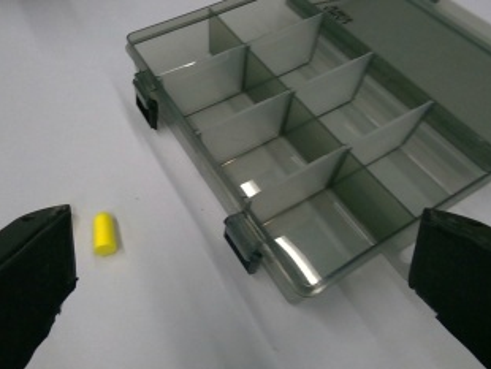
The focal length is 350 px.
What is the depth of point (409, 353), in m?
0.167
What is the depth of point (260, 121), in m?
0.208
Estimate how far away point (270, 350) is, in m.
0.169
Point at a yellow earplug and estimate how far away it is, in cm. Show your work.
Location: (105, 247)
Endpoints: (105, 213), (105, 254)
Size in the image = 254 - 213 = 41 px
Physical size ~ 2.4 cm
Depth = focal length * physical size / size in the image = 350 * 2.4 / 41 = 20.5 cm
